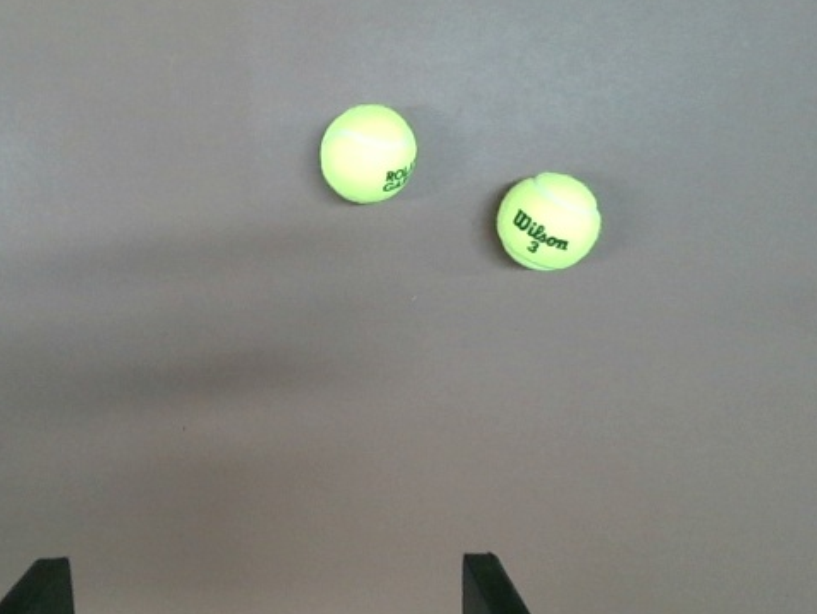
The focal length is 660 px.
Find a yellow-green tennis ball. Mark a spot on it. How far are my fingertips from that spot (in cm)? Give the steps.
Where the fingertips would meet: pixel (267, 566), depth ≈ 16.4 cm
Yellow-green tennis ball: pixel (366, 151), depth ≈ 43.9 cm
Ahead = object depth − fingertip depth = 43.9 − 16.4 = 27.5 cm
Right of the fingertips ≈ 4.7 cm
Down from the fingertips ≈ -17.6 cm
Distance = √(ahead² + right² + down²) = √(27.5² + 4.7² + (-17.6)²) = 33.0 cm
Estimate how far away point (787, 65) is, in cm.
45.8
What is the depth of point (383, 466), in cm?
56.2
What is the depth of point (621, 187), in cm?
48.9
